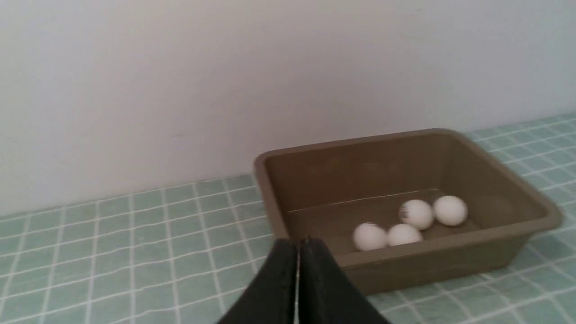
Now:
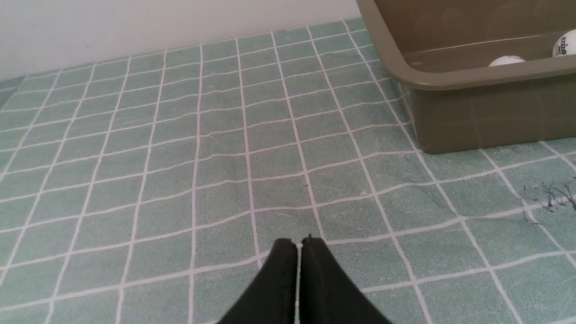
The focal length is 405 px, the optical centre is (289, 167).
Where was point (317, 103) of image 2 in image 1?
[233, 255]
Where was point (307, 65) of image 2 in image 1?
[224, 216]
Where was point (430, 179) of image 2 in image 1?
out of view
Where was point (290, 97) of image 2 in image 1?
[211, 249]
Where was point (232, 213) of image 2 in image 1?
out of view
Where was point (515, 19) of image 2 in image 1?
[374, 184]
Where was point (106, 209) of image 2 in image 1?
out of view
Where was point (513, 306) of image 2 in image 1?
out of view
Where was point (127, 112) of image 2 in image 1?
[65, 266]
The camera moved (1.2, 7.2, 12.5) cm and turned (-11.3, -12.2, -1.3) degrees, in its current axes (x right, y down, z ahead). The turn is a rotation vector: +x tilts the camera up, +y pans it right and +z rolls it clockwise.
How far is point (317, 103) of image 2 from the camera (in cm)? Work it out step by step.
Same point in image 1: (233, 255)
Lens distortion: small
Corrected for the turn = (233, 255) rotated by (11.3, 12.2, 1.3) degrees = (319, 173)
Disparity in y = 173 − 103 = 70 px
Pixels from centre = 173 − 167 = 6 px
Depth = (focal length × move down − pixels from centre × move ahead) / disparity = (405 × 7.2 − 6 × 12.5) / 70 = (2916 − 75) / 70 = 2841 / 70 = 40.6 cm
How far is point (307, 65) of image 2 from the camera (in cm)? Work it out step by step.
Same point in image 1: (224, 216)
Lens distortion: small
Corrected for the turn = (224, 216) rotated by (11.3, 12.2, 1.3) degrees = (311, 135)
Disparity in y = 135 − 65 = 70 px
Pixels from centre = 135 − 167 = -32 px
Depth = (focal length × move down − pixels from centre × move ahead) / disparity = (405 × 7.2 − (-32) × 12.5) / 70 = (2916 − (-400)) / 70 = 3316 / 70 = 47.4 cm
